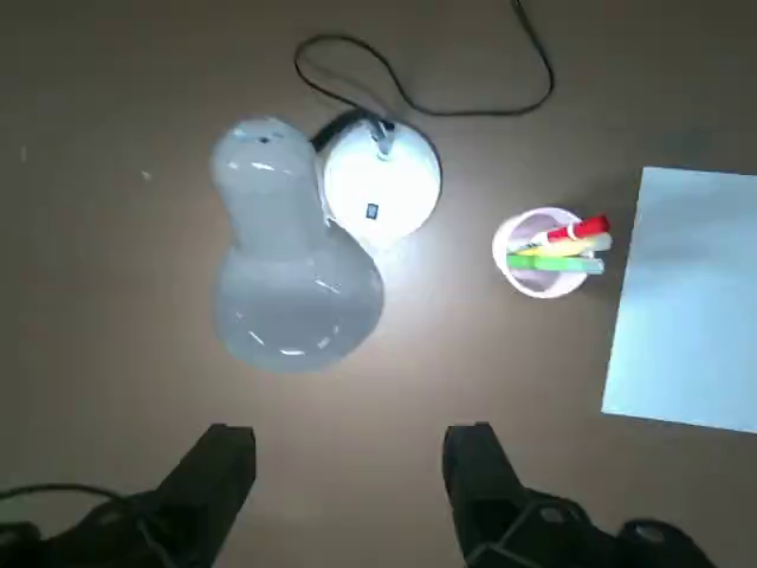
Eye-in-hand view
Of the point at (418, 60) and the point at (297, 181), the point at (418, 60) is lower.
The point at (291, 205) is 33 cm above the table.
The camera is 56 cm above the table.
